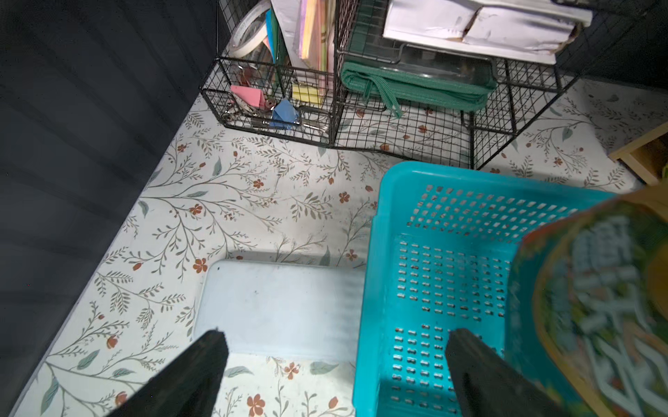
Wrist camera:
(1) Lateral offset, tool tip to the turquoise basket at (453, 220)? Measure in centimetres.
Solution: Around 14.6 cm right.
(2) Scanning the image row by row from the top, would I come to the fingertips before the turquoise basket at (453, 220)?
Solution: No.
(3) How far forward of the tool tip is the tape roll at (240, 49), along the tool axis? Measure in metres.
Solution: It's 0.322 m.
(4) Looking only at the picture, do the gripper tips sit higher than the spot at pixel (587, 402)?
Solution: Yes.
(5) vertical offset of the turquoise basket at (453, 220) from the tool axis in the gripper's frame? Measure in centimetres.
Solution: Go 5.4 cm down.
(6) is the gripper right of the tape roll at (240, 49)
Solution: yes
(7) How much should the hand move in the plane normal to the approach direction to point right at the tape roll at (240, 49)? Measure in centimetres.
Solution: The gripper should go 13.0 cm left and 12.6 cm up.
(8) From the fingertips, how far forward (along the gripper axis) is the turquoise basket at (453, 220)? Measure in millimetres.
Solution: 186 mm in the pointing direction.
